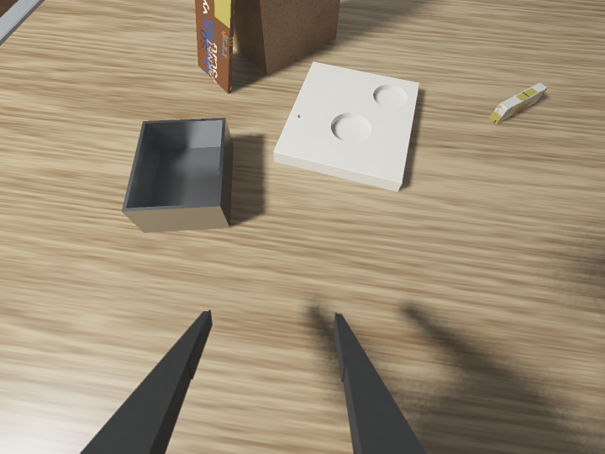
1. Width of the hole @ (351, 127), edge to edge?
0.039 m
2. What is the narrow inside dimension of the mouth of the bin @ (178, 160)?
0.066 m
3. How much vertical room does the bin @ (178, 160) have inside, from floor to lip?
0.033 m
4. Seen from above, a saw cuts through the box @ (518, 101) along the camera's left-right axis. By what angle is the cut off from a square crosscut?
57 degrees
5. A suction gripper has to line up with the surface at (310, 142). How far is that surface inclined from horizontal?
0 degrees
